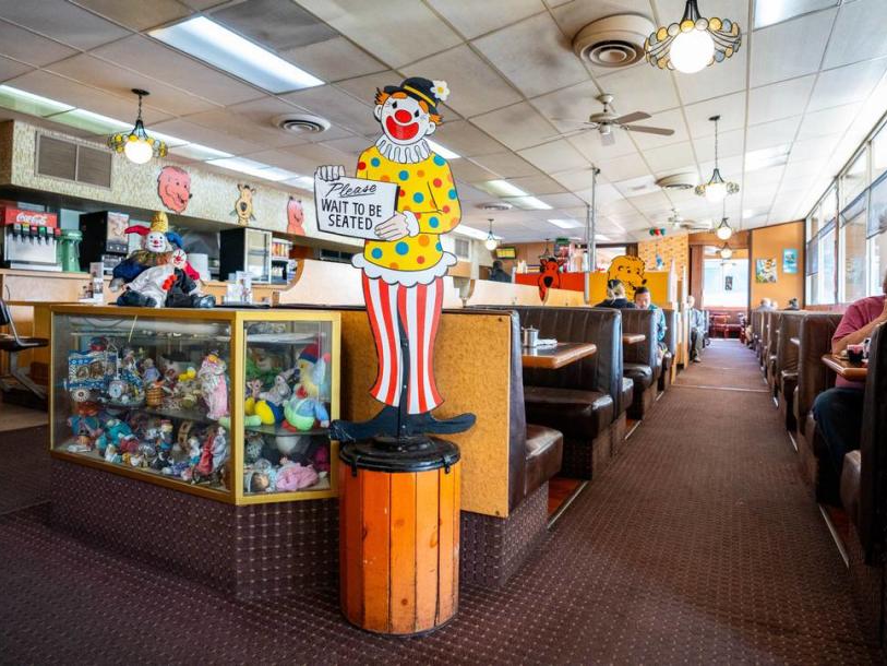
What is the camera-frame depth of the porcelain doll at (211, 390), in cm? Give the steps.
Edges: (210, 353), (219, 421)
Actual size parallel to the image plane ≈ 24.2 cm
Apparent size = √((219 - 210)² + (421 - 353)²) = 69 px
Focal length ≈ 590 px
Distance from the camera = focal length × actual size / apparent size = 590 × 24.2 / 69 = 206.9 cm
